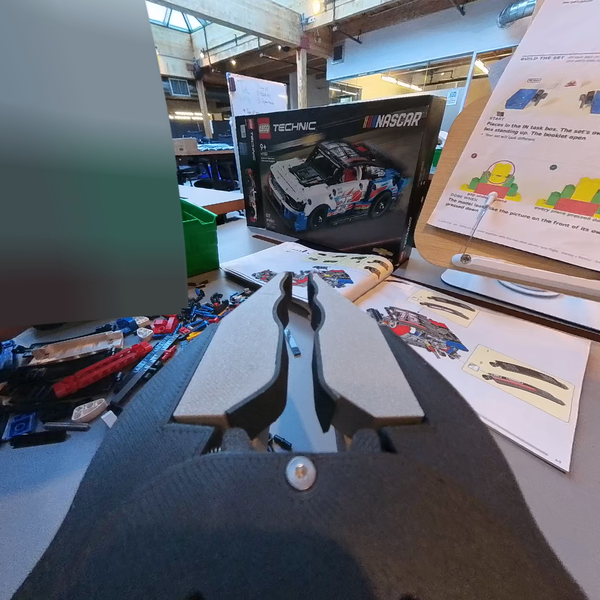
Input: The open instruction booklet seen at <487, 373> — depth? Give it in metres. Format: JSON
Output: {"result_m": 0.263}
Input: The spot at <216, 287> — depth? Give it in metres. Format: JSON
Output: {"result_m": 0.432}
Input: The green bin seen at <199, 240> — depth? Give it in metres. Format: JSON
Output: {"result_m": 0.440}
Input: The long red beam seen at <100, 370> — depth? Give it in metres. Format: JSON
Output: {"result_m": 0.262}
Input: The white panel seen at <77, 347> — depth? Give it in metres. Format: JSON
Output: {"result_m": 0.300}
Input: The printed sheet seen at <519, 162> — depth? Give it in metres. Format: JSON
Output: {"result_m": 0.318}
